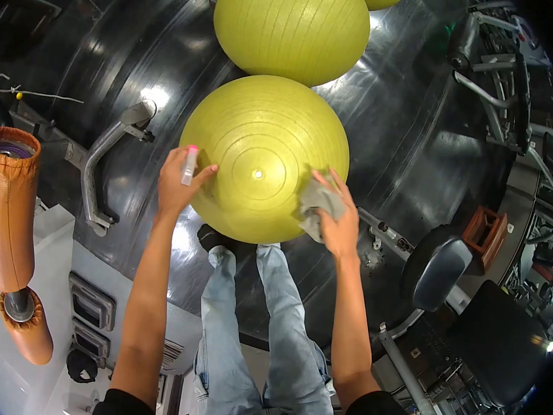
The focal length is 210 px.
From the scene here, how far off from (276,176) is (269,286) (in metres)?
0.47

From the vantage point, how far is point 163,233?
0.30 metres

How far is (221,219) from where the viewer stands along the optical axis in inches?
18.63

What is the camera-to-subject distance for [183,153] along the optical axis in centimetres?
36.7

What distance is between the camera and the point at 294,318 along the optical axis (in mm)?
538

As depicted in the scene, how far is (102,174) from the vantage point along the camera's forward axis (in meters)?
0.74

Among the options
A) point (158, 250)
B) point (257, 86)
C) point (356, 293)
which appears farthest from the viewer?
point (257, 86)

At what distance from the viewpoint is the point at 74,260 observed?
0.81 m

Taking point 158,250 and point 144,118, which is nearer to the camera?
point 158,250

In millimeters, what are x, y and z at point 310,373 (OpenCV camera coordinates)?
(95, 402, 401)

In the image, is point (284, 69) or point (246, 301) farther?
point (246, 301)

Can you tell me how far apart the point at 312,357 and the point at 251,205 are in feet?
1.36

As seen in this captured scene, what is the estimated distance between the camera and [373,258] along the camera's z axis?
110.2cm

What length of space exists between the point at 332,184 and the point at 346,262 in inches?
5.55

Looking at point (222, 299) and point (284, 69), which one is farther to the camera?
point (222, 299)

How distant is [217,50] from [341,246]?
2.736 ft

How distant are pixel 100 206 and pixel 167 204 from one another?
2.615 ft

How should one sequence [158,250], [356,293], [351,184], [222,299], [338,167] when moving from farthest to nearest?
[351,184]
[222,299]
[338,167]
[356,293]
[158,250]

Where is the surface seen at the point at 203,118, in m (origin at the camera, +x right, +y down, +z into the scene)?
(-0.147, -0.187, 0.396)

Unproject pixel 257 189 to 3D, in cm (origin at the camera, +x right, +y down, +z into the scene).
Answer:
(-3.5, -3.5, 40.1)

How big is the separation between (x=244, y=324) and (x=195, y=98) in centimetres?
118.4

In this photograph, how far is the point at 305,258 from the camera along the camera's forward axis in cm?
104.2

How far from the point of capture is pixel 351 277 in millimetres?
336
